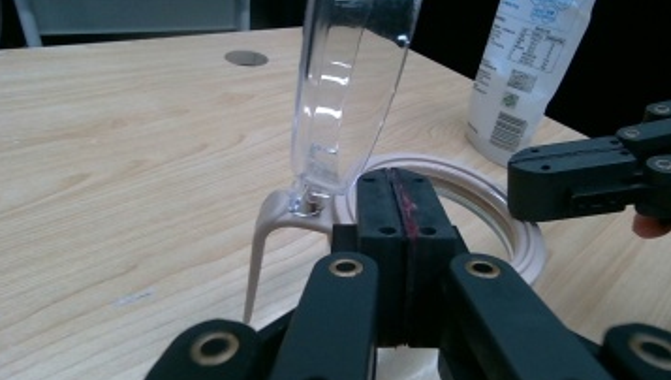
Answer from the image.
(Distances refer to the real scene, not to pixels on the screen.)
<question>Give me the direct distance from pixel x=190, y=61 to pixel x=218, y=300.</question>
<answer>approximately 319 mm</answer>
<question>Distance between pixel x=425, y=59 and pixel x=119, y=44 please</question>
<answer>approximately 389 mm</answer>
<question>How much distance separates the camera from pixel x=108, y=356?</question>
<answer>approximately 186 mm</answer>
